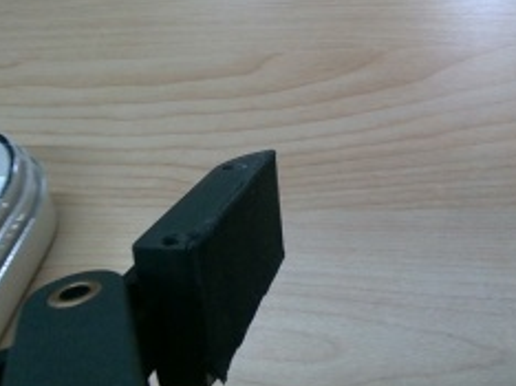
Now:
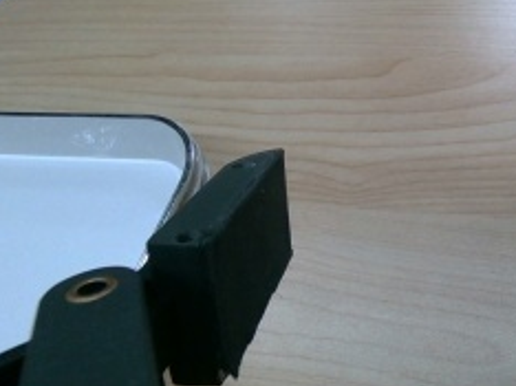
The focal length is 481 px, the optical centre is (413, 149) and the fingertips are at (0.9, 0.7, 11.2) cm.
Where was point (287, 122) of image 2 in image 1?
[153, 126]
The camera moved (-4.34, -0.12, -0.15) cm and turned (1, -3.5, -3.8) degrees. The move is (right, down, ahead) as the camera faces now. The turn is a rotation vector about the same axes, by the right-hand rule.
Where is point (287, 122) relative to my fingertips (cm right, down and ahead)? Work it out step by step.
In image 1: (153, 126)
Lens distortion: small
Without the rotation = (153, 126) rotated by (-1, 3.5, 3.8) degrees = (192, 119)
Disparity in x = 192 - 287 = -95 px
Pixels from centre = 192 - 413 = -221 px
Depth = (focal length * move right - pixels from centre * move ahead) / disparity = (481 * (-4.34) - (-221) * (-0.15)) / (-95) = (-2087.54 - 33.15) / (-95) = -2120.69 / (-95) = 22.3 cm
Right of the camera = (x - centre x) * depth / focal length = (287 - 413) * 22.3 / 481 = -5.8 cm
Down from the camera = (y - centre y) * depth / focal length = (122 - 149) * 22.3 / 481 = -1.3 cm
From the fingertips = (right, down, depth) - fingertips = (-5.8, -1.3, 22.3) - (0.9, 0.7, 11.2) = (-6.7, -2.0, 11.1) cm
Between the fingers? no
